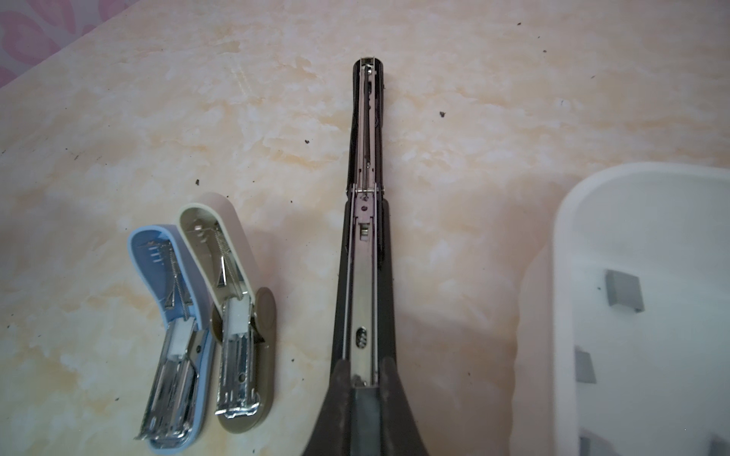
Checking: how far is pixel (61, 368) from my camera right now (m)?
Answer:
~0.158 m
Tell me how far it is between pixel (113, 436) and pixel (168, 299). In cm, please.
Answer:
~7.3 cm
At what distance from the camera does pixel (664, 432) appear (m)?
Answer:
~0.115 m
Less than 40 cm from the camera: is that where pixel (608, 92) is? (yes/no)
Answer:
Yes
